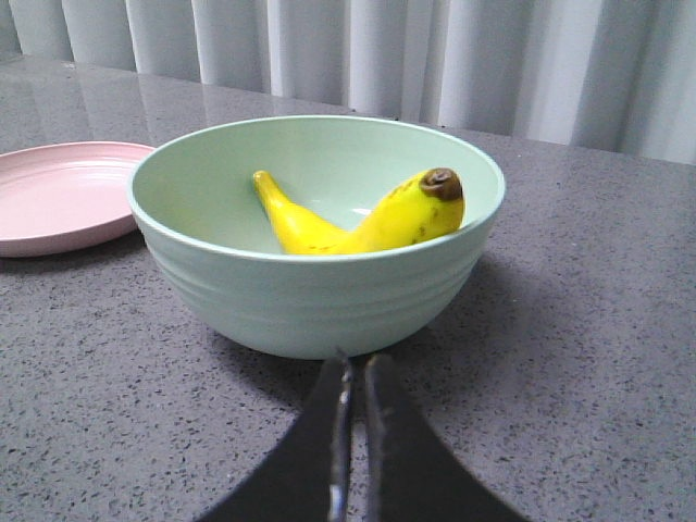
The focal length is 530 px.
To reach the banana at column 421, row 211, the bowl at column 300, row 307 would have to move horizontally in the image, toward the right.
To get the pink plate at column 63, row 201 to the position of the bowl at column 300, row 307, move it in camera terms 22.5 cm right, 6.5 cm down and 23.8 cm back.
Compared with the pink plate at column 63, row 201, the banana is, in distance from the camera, closer.
